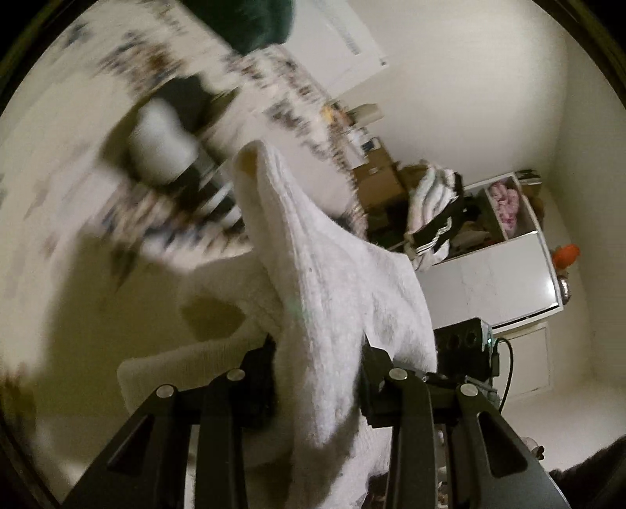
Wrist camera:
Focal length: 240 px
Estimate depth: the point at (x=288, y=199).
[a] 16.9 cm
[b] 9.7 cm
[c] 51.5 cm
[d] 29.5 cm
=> [b] 9.7 cm
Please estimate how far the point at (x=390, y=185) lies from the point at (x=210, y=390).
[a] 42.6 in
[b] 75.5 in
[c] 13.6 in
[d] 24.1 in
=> [b] 75.5 in
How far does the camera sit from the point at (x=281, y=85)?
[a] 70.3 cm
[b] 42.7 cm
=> [a] 70.3 cm
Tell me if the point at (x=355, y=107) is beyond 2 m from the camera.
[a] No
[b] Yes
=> [a] No
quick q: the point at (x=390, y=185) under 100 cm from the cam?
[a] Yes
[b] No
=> [b] No
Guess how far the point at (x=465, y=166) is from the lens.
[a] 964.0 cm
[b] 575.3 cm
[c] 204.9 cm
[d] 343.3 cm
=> [c] 204.9 cm
